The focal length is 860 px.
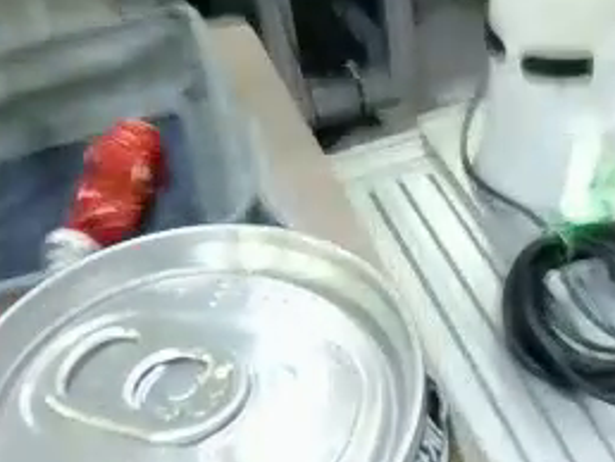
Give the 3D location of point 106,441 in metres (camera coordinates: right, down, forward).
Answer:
(-0.024, 0.026, 0.101)

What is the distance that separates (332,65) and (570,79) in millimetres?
1494

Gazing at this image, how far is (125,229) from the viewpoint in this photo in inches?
22.20

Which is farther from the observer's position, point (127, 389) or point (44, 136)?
point (44, 136)

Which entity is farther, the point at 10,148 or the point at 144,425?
the point at 10,148

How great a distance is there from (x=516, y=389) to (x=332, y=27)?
5.268 ft

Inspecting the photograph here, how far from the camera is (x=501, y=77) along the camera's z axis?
0.688 meters

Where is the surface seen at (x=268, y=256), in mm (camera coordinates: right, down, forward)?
(-5, 3, 121)

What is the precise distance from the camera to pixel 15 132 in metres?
0.679

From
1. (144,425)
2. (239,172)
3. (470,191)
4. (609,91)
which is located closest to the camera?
(144,425)

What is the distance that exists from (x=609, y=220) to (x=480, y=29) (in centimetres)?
168.6

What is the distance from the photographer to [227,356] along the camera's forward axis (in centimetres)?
10.9

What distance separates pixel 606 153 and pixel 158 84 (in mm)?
374

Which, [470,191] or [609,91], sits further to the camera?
[470,191]

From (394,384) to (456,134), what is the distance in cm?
75.1

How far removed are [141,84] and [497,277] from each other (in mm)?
332

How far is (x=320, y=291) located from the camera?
0.380ft

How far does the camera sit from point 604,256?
0.684 metres

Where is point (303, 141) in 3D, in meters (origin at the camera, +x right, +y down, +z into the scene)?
(-0.002, -0.068, 0.655)

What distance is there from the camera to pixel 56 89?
0.678 m

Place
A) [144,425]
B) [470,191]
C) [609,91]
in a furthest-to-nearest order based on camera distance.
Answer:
[470,191]
[609,91]
[144,425]

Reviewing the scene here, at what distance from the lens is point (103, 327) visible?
11.5 centimetres

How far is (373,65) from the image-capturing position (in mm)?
2099
